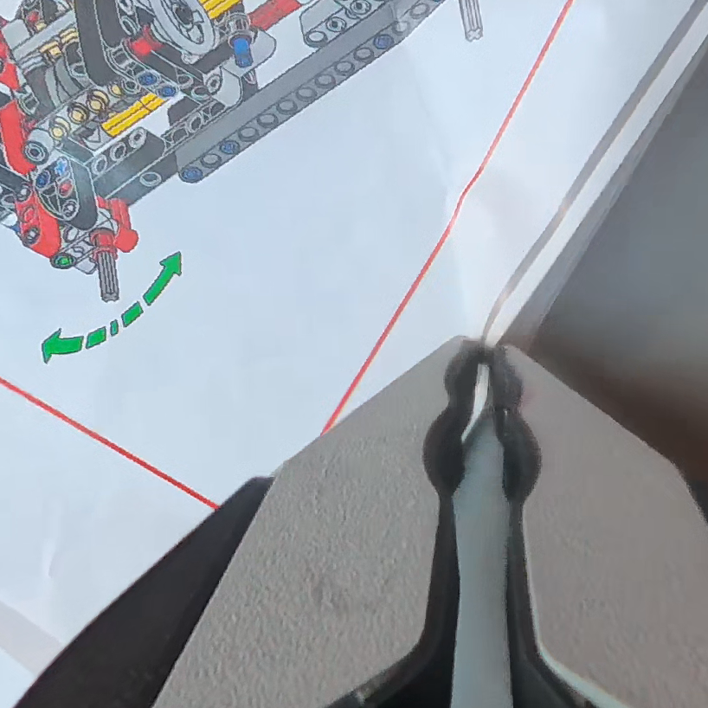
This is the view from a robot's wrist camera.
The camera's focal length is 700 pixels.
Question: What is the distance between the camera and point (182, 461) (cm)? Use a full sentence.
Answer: Point (182, 461) has a depth from the camera of 14.8 cm.

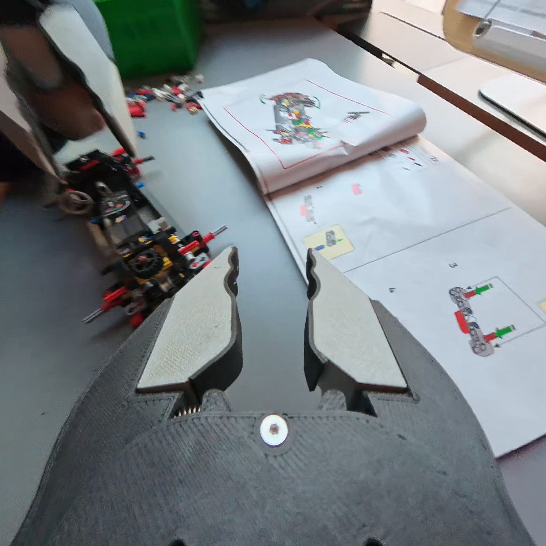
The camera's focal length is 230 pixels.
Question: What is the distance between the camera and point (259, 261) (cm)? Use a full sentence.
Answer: Point (259, 261) has a depth from the camera of 20.4 cm.

